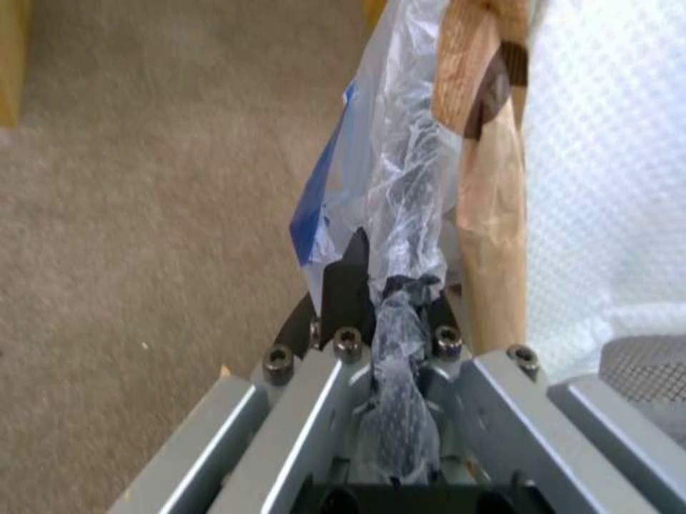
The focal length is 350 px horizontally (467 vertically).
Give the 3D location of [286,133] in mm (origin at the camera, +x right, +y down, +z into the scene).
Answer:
(-96, -166, 609)

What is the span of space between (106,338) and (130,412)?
67 mm

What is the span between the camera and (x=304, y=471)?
7.1 cm

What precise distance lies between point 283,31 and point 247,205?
0.360 m

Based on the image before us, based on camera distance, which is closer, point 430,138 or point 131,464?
point 430,138

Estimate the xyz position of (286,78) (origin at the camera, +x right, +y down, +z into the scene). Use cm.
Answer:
(-10.6, -26.0, 66.6)

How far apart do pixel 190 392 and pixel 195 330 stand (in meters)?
0.055

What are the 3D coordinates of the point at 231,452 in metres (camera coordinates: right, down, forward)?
(-0.024, 0.031, 0.075)

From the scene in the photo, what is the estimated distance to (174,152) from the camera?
497mm

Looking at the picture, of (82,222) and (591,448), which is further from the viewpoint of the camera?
(82,222)

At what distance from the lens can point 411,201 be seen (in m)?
0.116

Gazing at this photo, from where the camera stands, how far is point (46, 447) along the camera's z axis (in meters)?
0.319

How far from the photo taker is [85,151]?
0.440 meters

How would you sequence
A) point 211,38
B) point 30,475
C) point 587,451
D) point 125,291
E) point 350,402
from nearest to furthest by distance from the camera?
point 587,451
point 350,402
point 30,475
point 125,291
point 211,38

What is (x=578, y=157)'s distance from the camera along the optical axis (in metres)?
0.135

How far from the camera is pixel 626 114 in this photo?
0.411 ft

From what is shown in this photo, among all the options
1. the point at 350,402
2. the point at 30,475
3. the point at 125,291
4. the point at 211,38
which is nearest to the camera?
the point at 350,402

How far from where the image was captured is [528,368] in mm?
92

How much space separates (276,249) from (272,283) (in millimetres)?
43

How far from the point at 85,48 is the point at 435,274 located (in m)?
0.605

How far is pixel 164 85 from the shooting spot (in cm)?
53.5

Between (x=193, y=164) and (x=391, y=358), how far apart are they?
1.575 feet

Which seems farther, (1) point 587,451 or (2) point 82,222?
(2) point 82,222
